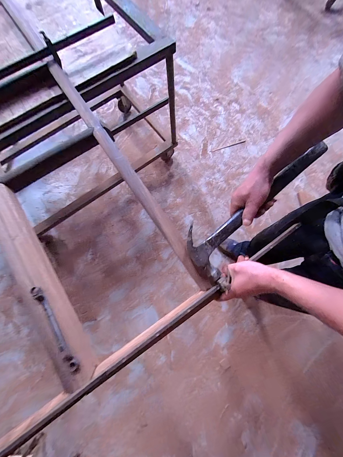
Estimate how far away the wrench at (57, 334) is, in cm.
38.6
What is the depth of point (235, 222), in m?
0.395
